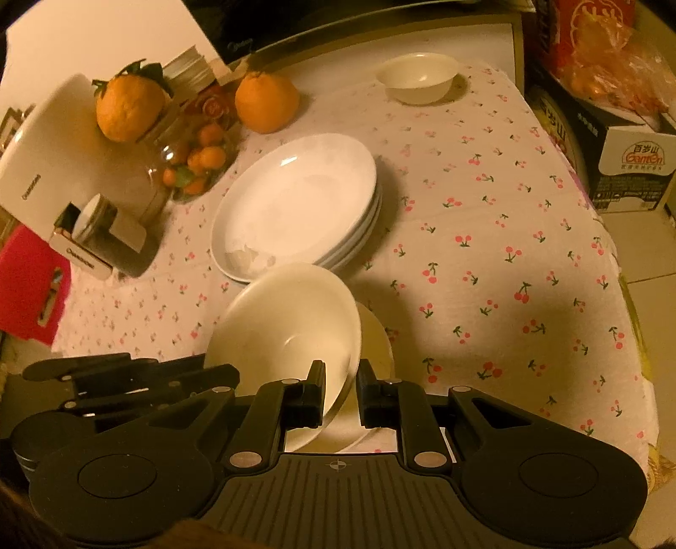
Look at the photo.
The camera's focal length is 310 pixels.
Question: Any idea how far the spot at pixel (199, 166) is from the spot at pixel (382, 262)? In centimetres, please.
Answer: 30.5 centimetres

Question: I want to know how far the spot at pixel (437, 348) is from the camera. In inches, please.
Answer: 8.5 inches

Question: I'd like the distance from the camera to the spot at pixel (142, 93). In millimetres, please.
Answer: 275 millimetres

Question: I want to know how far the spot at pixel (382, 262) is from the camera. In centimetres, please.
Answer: 26.4 centimetres

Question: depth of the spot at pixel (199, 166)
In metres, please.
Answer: 0.388 metres

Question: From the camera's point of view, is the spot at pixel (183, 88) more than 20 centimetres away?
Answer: Yep

